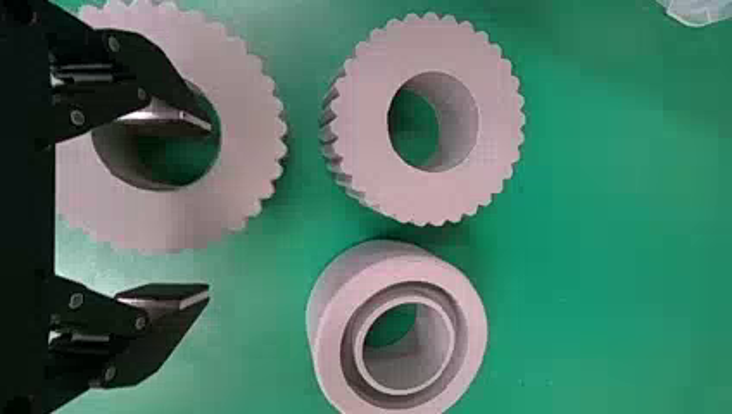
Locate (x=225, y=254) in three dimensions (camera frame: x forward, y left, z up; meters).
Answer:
(0.221, 0.085, -0.026)

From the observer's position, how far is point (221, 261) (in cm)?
22.1

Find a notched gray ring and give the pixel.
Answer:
(246,147)

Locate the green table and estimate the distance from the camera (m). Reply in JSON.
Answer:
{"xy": [596, 240], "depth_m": 0.280}

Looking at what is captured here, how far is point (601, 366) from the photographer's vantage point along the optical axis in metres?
0.297

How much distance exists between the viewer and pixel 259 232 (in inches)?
8.81

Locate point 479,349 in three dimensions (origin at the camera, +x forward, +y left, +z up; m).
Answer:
(0.210, -0.063, -0.079)

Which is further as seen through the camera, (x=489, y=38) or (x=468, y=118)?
(x=489, y=38)

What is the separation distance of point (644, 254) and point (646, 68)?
0.469ft

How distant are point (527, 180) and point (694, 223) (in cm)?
16.6

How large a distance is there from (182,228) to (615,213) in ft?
0.970

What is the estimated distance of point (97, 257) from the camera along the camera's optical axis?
0.674 feet

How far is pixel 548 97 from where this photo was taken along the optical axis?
25.6 cm

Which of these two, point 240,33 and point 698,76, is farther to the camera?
point 698,76

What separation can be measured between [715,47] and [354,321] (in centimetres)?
34.3

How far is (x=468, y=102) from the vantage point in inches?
7.64

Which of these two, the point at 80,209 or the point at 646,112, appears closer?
the point at 80,209

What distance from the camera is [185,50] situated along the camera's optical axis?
0.145 meters

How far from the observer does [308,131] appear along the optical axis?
0.727 ft
